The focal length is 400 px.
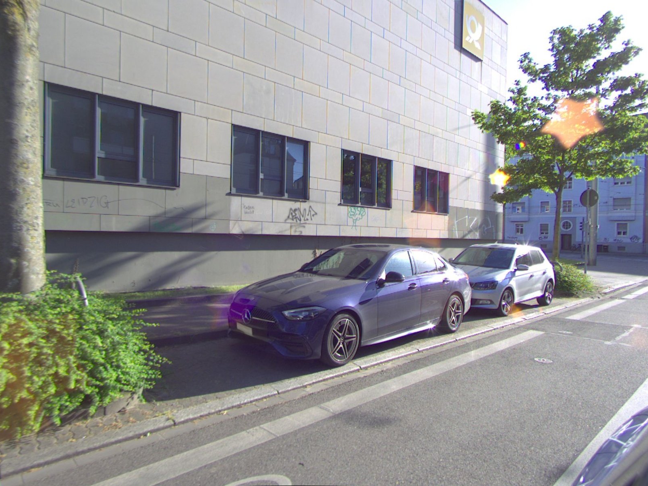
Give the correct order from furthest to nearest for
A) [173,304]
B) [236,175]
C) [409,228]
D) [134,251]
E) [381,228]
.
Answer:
[409,228] > [381,228] > [236,175] > [134,251] > [173,304]

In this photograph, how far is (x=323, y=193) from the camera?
467 inches

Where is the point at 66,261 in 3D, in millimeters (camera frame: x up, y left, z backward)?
(-349, 4920, -7390)

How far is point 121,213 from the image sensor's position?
26.0 ft

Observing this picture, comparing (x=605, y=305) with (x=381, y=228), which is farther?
(x=381, y=228)

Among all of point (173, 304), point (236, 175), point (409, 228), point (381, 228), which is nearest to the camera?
point (173, 304)

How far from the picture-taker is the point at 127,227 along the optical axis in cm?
801

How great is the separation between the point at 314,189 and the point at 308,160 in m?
0.83

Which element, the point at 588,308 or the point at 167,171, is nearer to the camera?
the point at 167,171

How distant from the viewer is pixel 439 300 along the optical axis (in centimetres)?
650

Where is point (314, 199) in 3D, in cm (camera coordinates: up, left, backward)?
(121, 27, -1161)

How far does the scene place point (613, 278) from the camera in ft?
52.7

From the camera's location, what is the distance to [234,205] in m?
9.76

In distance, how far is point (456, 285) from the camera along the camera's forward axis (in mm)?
6915

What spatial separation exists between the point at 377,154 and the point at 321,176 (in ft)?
9.19

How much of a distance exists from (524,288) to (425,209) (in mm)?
6874

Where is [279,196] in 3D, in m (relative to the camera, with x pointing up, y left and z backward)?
(1.19, 1.20, -10.69)

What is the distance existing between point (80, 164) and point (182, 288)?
3119 mm

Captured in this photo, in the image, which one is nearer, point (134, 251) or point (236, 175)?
point (134, 251)

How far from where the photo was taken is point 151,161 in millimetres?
8395

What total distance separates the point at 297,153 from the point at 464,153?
9405 millimetres

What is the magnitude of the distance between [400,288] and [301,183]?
6.40 m

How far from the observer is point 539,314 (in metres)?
9.00
